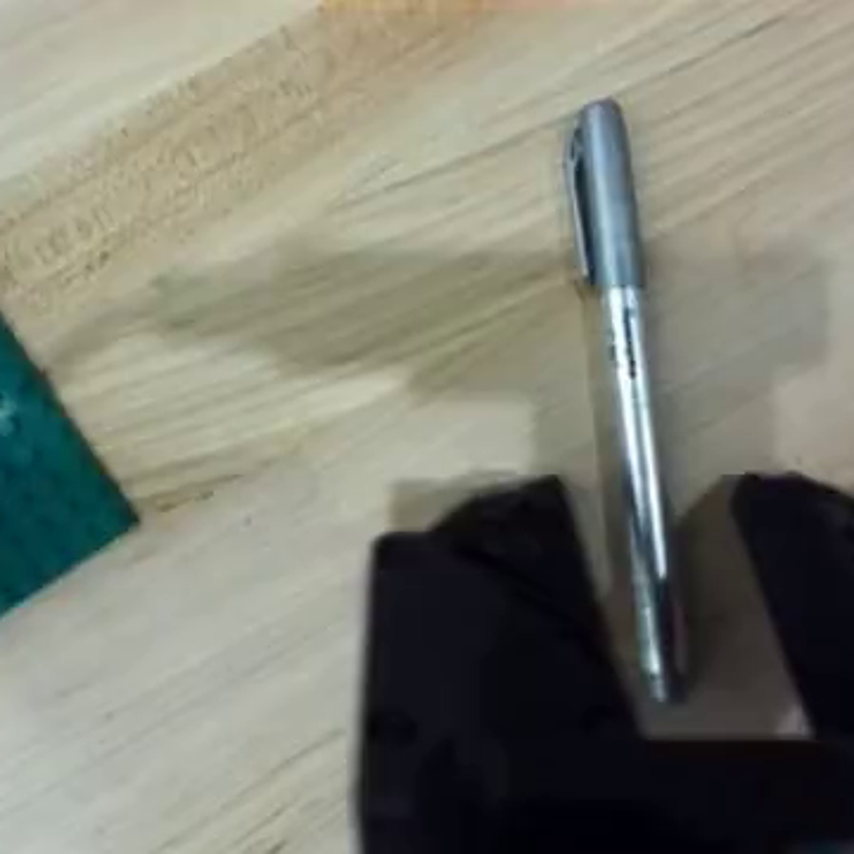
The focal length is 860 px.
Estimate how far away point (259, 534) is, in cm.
20.9
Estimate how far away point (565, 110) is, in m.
0.213
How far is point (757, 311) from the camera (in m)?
0.211
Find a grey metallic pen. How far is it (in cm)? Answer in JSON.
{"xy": [598, 174], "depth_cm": 20.1}
